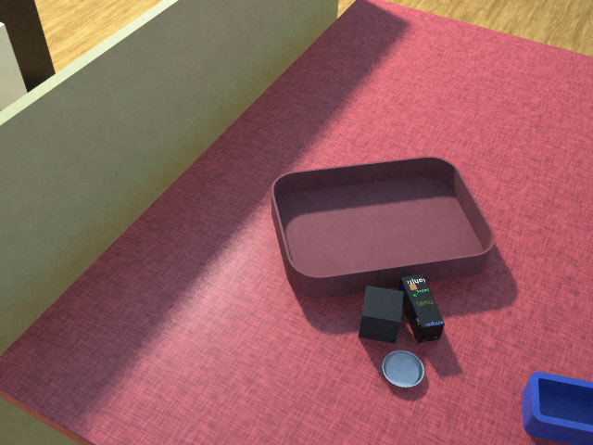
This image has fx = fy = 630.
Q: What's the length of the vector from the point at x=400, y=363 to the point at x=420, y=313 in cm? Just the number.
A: 6.9
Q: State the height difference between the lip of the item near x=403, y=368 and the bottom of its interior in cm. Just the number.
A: 0.7
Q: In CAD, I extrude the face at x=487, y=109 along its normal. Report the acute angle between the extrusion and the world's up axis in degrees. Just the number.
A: 0
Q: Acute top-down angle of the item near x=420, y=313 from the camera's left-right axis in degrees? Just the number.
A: 78
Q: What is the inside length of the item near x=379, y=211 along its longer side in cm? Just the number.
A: 29.8
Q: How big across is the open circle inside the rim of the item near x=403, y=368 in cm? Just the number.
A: 5.0
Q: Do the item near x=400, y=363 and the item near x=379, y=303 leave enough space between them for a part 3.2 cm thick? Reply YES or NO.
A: NO
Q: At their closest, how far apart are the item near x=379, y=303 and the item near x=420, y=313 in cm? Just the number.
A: 0.9
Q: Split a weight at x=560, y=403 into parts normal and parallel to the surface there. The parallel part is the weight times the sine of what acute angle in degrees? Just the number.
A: 0
